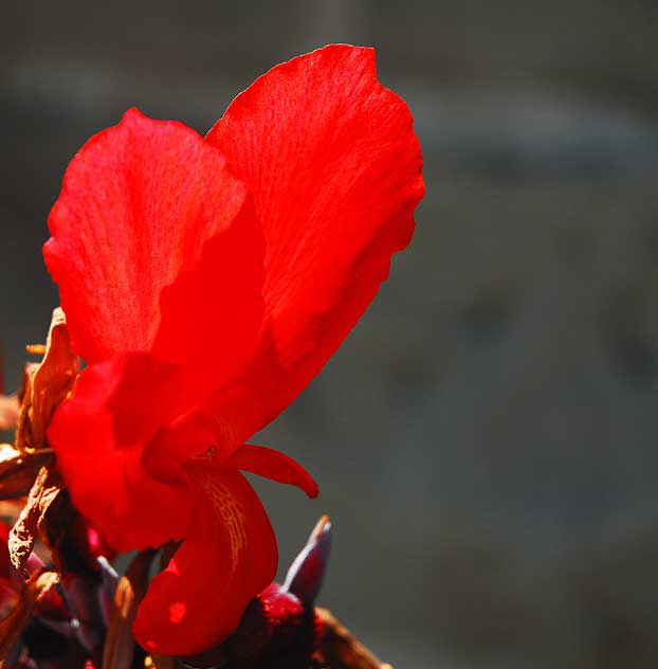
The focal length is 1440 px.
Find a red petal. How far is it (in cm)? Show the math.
Pixel: (317, 208)
Edges: (260, 427), (343, 46)
Size in the image = sqrt((343 - 260)^2 + (427 - 46)^2) = 390 px
True size: about 6.3 cm
Depth = focal length * true size / size in the image = 1440 * 6.3 / 390 = 23.3 cm
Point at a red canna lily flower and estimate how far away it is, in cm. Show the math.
Pixel: (218, 312)
Edges: (138, 638), (307, 54)
Size in the image = sqrt((307 - 138)^2 + (638 - 54)^2) = 608 px
True size: about 9.8 cm
Depth = focal length * true size / size in the image = 1440 * 9.8 / 608 = 23.2 cm
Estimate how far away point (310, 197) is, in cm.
23.4
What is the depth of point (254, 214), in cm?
23.0
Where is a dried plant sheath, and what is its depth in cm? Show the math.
Pixel: (46, 385)
Edges: (24, 450), (62, 311)
Size in the image = sqrt((62 - 24)^2 + (450 - 311)^2) = 144 px
True size: about 2.5 cm
Depth = focal length * true size / size in the image = 1440 * 2.5 / 144 = 25.0 cm
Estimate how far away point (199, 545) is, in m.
0.232
